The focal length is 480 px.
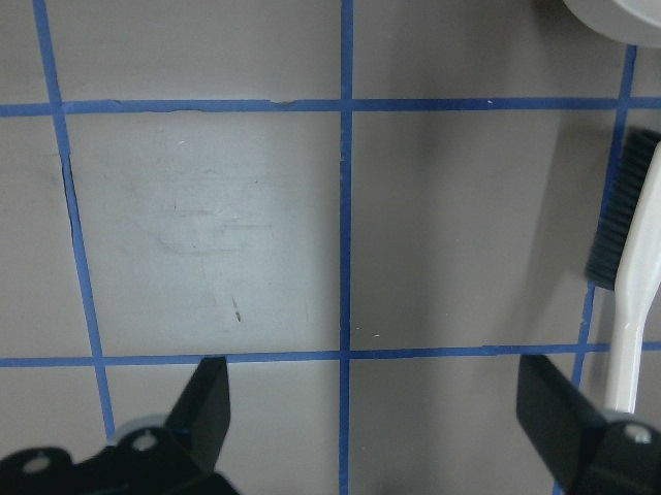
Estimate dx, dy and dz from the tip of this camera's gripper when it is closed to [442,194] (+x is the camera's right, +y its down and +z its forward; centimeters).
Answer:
(8.2, -8.5, 27.5)

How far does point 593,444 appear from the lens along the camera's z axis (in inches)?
4.09

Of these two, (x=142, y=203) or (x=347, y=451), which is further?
(x=347, y=451)

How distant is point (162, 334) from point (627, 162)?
45.8cm

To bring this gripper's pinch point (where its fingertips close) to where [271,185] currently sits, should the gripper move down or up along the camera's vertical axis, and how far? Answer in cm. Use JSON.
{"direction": "up", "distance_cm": 9.2}

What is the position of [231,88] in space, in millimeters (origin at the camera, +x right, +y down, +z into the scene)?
(-88, -131, 399)

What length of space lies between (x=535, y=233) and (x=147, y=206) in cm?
35.3

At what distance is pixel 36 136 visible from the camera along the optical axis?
15.88 inches

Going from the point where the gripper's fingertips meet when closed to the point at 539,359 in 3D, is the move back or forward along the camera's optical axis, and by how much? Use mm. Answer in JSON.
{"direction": "back", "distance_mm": 22}

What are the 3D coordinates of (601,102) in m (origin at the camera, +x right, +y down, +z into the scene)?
(0.227, -0.124, 0.416)

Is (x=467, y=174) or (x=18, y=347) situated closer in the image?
(x=467, y=174)

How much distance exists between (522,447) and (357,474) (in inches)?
7.10

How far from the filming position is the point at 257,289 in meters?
0.454

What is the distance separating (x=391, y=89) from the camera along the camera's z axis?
1.328ft

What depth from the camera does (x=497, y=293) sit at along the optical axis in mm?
466

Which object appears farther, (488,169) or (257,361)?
(257,361)

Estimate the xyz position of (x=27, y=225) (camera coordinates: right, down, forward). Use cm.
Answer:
(-27.5, -1.9, 42.5)

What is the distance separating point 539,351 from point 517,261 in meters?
0.102

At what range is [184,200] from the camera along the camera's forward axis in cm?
42.5

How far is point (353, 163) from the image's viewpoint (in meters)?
0.422

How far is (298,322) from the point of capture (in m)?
0.466

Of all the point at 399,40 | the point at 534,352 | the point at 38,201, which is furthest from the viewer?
the point at 534,352

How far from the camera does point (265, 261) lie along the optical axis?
0.446 metres

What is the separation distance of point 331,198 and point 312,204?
0.018 m

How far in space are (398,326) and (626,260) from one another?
0.207 meters

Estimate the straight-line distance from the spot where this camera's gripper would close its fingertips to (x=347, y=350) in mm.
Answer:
324

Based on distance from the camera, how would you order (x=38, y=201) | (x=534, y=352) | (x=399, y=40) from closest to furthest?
(x=399, y=40) < (x=38, y=201) < (x=534, y=352)
